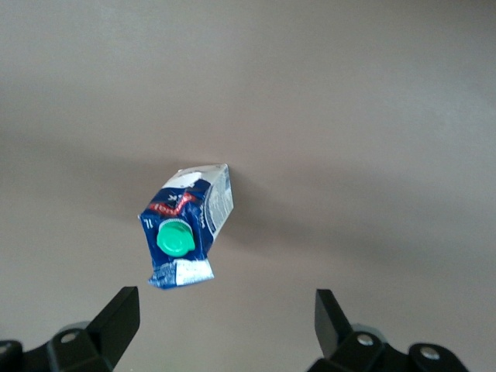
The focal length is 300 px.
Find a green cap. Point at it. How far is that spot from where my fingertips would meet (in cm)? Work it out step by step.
Where the fingertips would meet: pixel (230, 296), depth ≈ 16.4 cm
Green cap: pixel (174, 238), depth ≈ 26.5 cm
Ahead = object depth - fingertip depth = 26.5 - 16.4 = 10.1 cm
Right of the fingertips ≈ -5.6 cm
Down from the fingertips ≈ -1.4 cm
Straight-line distance = √(ahead² + right² + down²) = √(10.1² + (-5.6)² + (-1.4)²) = 11.6 cm
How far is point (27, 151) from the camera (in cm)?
44.9
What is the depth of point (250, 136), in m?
0.431
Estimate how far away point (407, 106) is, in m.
0.410
